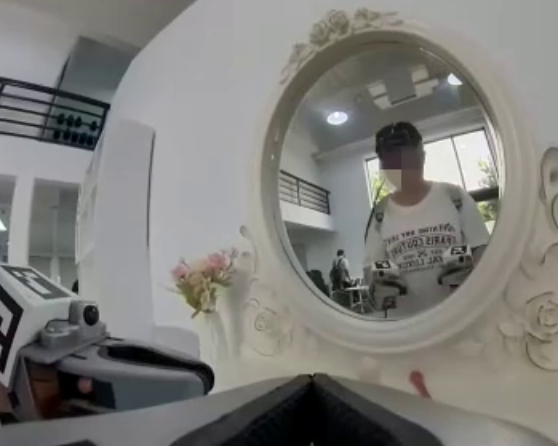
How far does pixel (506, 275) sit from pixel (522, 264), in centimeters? 2.7 centimeters
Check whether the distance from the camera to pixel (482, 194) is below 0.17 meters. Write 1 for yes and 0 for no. 0
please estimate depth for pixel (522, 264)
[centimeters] 22.0 centimeters
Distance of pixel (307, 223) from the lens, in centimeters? 52.0 centimeters
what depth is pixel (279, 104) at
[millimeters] 563 millimeters
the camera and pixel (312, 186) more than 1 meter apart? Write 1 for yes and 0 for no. 0
